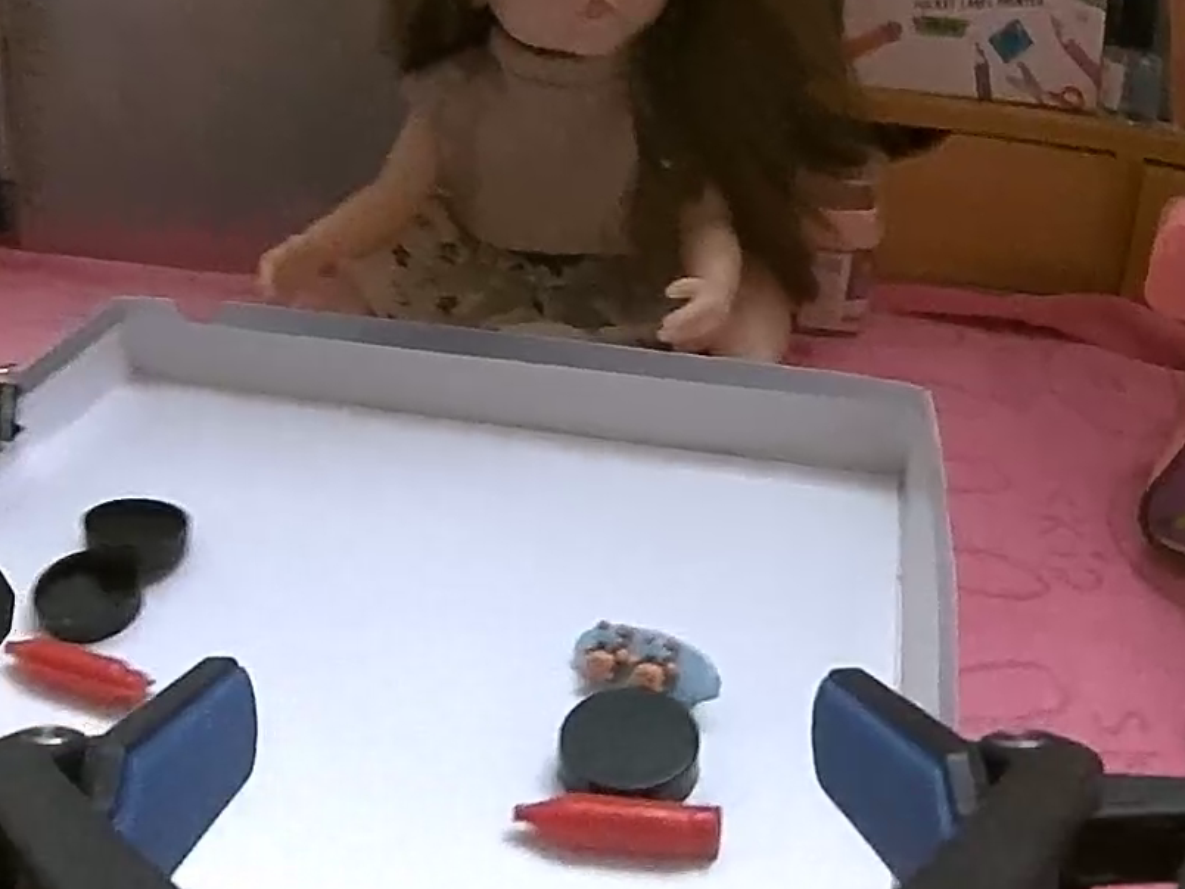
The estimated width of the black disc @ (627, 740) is 3.3 cm.
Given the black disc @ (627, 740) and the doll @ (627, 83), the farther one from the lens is the doll.
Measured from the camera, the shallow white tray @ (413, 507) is 34.5 cm away.
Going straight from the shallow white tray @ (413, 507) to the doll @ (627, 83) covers 17.4 cm.
